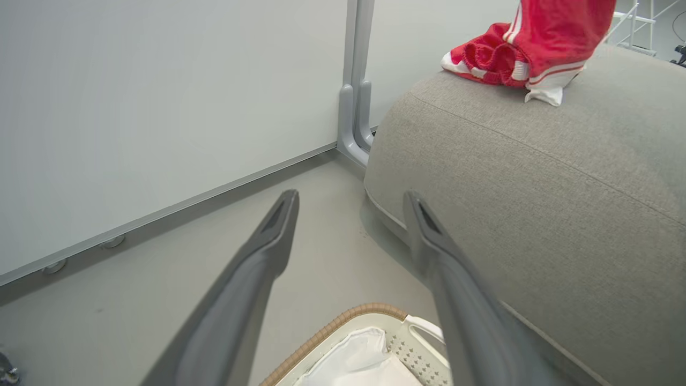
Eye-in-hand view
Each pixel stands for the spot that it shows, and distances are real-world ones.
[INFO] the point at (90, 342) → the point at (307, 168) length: 61.1 centimeters.
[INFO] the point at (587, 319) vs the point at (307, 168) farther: The point at (307, 168).
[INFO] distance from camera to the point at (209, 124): 51.2 centimeters.
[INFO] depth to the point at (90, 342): 41.3 centimeters.
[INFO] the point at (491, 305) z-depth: 6.8 centimeters.
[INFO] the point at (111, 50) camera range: 35.8 centimeters.
